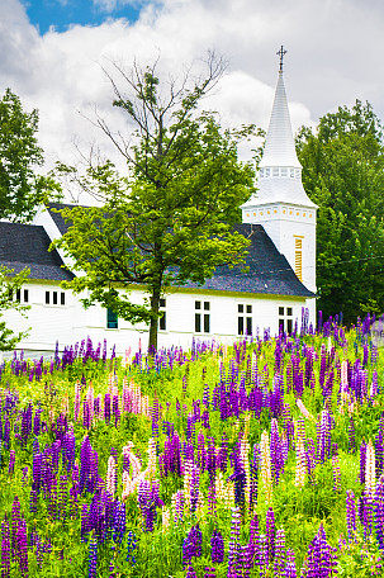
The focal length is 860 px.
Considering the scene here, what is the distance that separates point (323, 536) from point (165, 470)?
3794mm

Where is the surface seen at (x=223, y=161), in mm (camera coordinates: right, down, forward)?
(1103, -4387, 29967)

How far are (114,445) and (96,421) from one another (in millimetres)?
1365

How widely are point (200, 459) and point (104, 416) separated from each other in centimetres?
338

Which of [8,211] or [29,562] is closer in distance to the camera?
[29,562]

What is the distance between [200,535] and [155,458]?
1786mm

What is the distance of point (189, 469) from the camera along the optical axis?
745 cm

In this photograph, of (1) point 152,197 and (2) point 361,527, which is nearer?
(2) point 361,527

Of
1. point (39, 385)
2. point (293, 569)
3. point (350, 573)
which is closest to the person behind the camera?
point (293, 569)

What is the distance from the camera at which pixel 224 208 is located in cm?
3042

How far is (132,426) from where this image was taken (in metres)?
10.6

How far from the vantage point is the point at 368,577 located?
536cm

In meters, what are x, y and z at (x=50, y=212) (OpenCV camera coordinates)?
(-7.78, -4.19, 48.06)

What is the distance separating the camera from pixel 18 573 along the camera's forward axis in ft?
20.5

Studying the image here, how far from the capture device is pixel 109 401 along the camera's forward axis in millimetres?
11357

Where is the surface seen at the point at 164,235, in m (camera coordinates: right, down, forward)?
(-0.93, -1.80, 29.09)

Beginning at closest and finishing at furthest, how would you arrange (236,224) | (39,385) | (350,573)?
1. (350,573)
2. (39,385)
3. (236,224)

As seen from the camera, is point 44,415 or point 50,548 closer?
point 50,548

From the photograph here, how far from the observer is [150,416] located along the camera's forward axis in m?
10.8

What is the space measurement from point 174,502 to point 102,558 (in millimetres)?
885

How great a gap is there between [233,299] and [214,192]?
67.8ft

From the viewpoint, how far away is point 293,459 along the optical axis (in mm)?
7885

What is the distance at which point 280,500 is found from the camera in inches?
269
